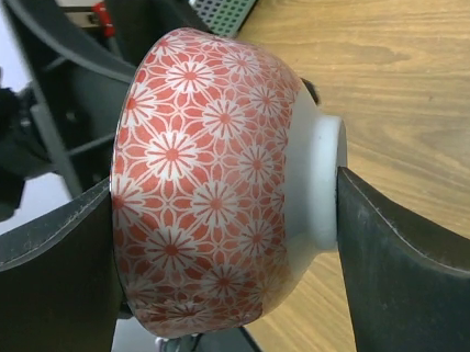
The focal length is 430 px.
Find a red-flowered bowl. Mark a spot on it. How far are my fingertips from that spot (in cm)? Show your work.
Where the fingertips would meet: at (234, 176), depth: about 14.9 cm
Red-flowered bowl: at (211, 222), depth: about 11.3 cm
Ahead = object depth - fingertip depth = 11.3 - 14.9 = -3.6 cm
Right of the fingertips: about -0.5 cm
Down from the fingertips: about 0.7 cm
Total distance = sqrt(ahead^2 + right^2 + down^2) = sqrt((-3.6)^2 + (-0.5)^2 + 0.7^2) = 3.7 cm
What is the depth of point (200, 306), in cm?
11.9
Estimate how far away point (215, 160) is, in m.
0.116
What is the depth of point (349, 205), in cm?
11.6
